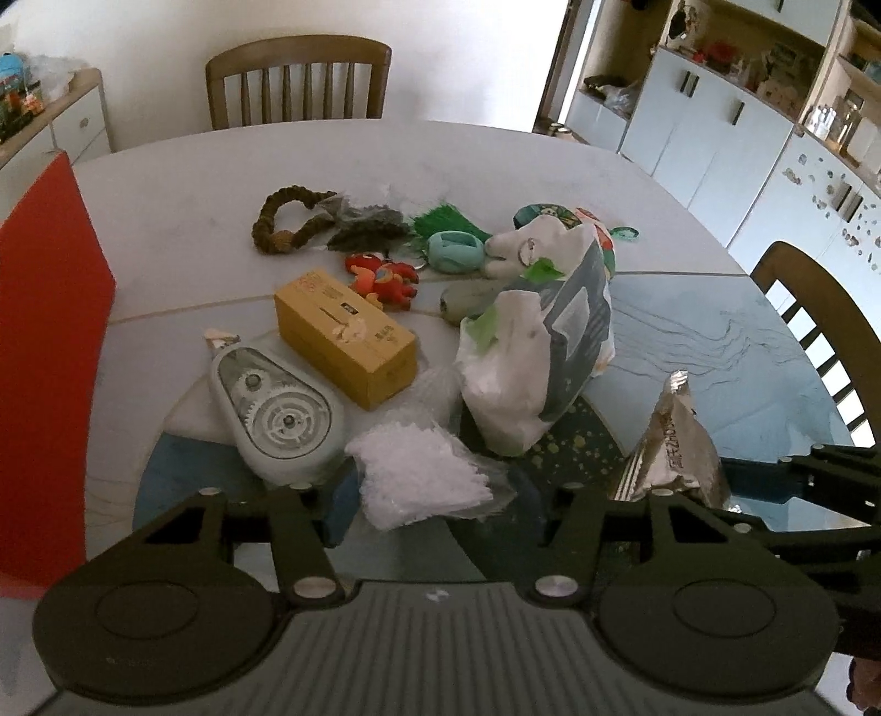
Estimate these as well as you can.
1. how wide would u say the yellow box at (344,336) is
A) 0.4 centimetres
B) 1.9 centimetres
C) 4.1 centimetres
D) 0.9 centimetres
C
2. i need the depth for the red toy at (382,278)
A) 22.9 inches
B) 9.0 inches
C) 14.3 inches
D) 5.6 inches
B
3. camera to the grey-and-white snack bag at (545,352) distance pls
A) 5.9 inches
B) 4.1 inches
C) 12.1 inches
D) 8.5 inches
A
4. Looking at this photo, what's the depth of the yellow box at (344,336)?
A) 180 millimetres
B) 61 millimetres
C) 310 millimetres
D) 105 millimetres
A
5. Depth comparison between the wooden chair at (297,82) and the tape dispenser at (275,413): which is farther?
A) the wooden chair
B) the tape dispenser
A
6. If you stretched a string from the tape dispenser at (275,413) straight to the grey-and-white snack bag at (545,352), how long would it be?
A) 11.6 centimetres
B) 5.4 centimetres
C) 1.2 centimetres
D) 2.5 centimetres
A
